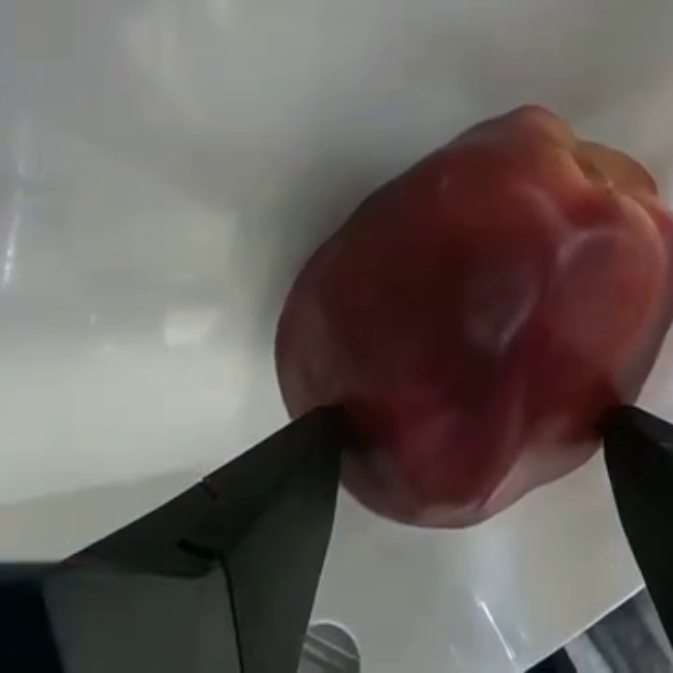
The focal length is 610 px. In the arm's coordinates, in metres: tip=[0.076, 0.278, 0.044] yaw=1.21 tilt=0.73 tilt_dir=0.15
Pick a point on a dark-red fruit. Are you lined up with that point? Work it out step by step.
Dark-red fruit: at (479, 320)
Where the gripper would land, going straight down: (486, 441)
Gap right in the image ≈ 0.002 m
Gap up in the image ≈ 0.024 m
Image right, in the arm's axes = (cos(yaw), sin(yaw)) = (cos(1.21), sin(1.21)) = (0.353, 0.936)
Image up, in the arm's axes = (-sin(yaw), cos(yaw)) = (-0.936, 0.353)
Move = gap right × image right + gap up × image up = 0.002 × (0.353, 0.936) + 0.024 × (-0.936, 0.353) = (-0.022, 0.010) m
Goal = tip + move = (0.076, 0.278) + (-0.022, 0.010) = (0.054, 0.288) m
Length of the move = √((-0.022)² + 0.010²) = 0.024 m
Lined up (within 0.02 m)? 0.024 ≥ 0.02, so no
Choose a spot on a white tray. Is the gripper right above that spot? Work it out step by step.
White tray: at (58, 243)
Where the gripper would land, going straight down: (486, 441)
Gap right in the image ≈ -0.056 m
Gap up in the image ≈ 0.028 m
Image right, in the arm's axes = (cos(yaw), sin(yaw)) = (cos(1.21), sin(1.21)) = (0.353, 0.936)
Image up, in the arm's axes = (-sin(yaw), cos(yaw)) = (-0.936, 0.353)
Move = gap right × image right + gap up × image up = -0.056 × (0.353, 0.936) + 0.028 × (-0.936, 0.353) = (-0.046, -0.043) m
Goal = tip + move = (0.076, 0.278) + (-0.046, -0.043) = (0.030, 0.235) m
Length of the move = √((-0.046)² + (-0.043)²) = 0.063 m
Lined up (within 0.02 m)? 0.063 ≥ 0.02, so no
